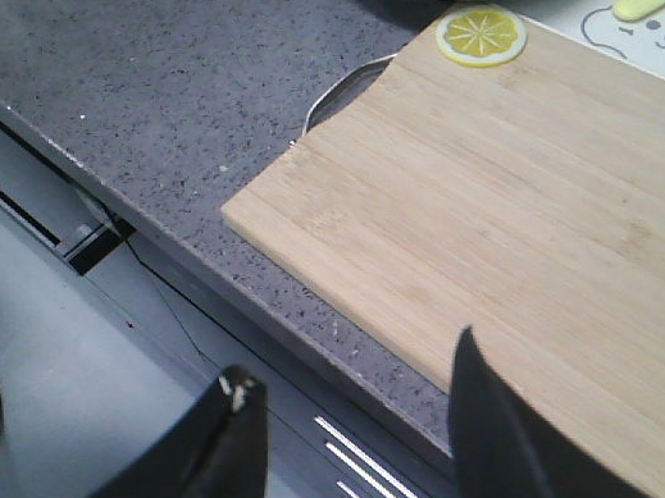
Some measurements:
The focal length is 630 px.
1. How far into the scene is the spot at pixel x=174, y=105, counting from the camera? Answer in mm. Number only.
425
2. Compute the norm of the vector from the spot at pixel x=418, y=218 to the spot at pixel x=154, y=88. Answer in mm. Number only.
215
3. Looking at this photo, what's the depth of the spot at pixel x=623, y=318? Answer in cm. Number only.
29.9
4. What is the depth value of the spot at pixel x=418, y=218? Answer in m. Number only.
0.340
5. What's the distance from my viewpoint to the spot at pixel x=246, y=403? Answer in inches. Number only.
3.7
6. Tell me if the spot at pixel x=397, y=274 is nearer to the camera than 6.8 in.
No
